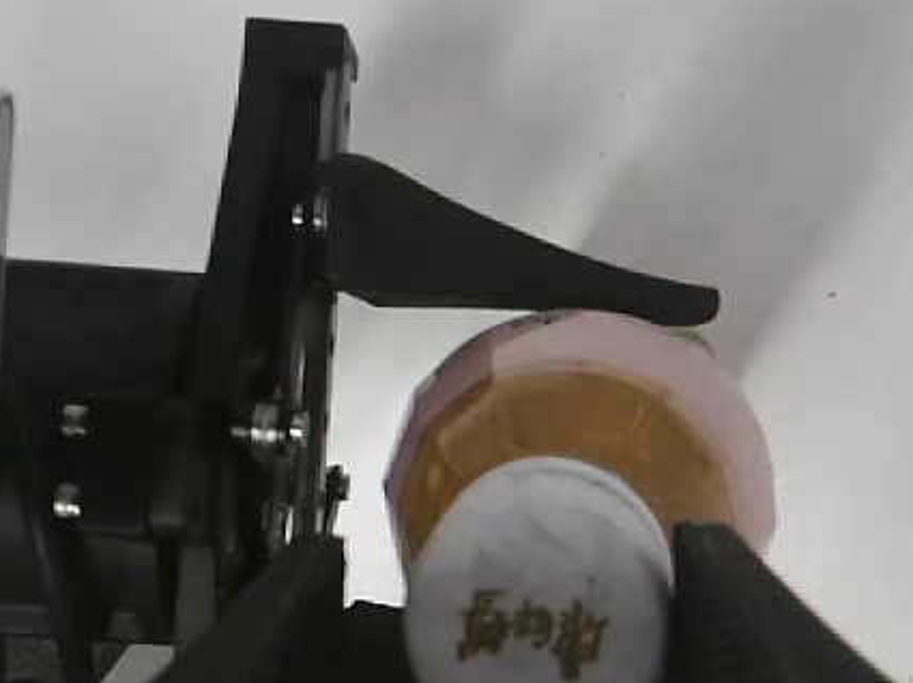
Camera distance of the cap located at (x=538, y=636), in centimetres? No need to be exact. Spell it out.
eleven centimetres

